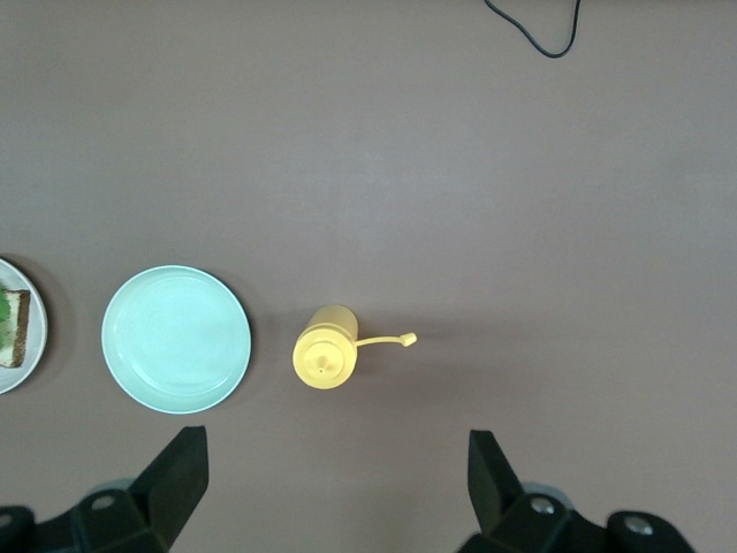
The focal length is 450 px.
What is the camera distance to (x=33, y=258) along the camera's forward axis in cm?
60.3

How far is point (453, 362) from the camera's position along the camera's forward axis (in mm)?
598

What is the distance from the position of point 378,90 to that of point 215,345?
1.306 ft

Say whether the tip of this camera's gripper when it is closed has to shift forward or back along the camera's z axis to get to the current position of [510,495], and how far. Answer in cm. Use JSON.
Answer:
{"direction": "back", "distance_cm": 5.1}

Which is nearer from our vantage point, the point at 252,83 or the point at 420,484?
the point at 252,83

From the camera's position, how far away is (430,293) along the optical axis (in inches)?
23.28

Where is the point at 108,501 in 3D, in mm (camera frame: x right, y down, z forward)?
(-63, 53, 105)

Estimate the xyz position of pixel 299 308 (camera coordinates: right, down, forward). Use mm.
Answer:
(-95, 40, 599)

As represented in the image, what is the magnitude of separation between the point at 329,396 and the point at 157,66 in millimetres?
493

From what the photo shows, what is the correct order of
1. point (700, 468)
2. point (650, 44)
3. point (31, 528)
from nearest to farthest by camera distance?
1. point (31, 528)
2. point (650, 44)
3. point (700, 468)

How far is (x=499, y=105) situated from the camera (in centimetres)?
57.0

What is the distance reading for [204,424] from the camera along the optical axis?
2.024ft

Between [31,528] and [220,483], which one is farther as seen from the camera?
[220,483]

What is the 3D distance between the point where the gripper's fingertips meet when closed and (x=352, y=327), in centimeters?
37.5

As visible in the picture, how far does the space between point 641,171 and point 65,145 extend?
76.0cm

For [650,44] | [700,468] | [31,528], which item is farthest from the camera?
[700,468]

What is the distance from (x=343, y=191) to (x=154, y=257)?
10.63 inches

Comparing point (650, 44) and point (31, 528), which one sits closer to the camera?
point (31, 528)

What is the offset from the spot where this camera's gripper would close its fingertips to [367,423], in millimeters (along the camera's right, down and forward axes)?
(6, 139, 446)

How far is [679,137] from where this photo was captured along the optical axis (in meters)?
0.567

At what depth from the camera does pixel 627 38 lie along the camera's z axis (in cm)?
55.9

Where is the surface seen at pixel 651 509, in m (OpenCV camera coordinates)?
(0.388, 0.320, 0.611)

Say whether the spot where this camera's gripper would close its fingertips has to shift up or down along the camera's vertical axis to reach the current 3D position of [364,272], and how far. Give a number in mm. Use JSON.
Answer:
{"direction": "up", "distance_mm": 68}

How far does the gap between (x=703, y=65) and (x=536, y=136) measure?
22.5 cm

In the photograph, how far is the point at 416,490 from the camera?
0.617 m

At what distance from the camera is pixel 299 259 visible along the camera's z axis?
59.3cm

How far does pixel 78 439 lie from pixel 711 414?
0.874 meters
